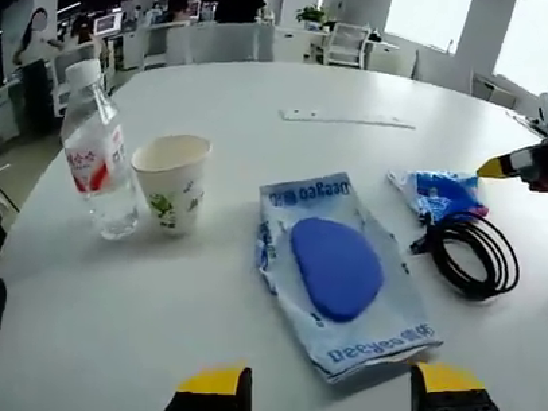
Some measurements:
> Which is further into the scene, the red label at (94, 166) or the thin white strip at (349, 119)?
The thin white strip.
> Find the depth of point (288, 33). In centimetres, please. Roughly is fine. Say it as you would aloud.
Two hundred seventy-six centimetres.
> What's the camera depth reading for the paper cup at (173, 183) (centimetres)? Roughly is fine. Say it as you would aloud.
Twenty-three centimetres.
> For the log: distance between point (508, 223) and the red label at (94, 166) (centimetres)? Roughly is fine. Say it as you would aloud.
Fifty-two centimetres.
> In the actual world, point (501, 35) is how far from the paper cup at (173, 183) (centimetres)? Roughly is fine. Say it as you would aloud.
Three hundred twenty-three centimetres.
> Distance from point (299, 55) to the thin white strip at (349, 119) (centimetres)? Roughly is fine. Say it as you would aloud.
Two hundred eighty-five centimetres.
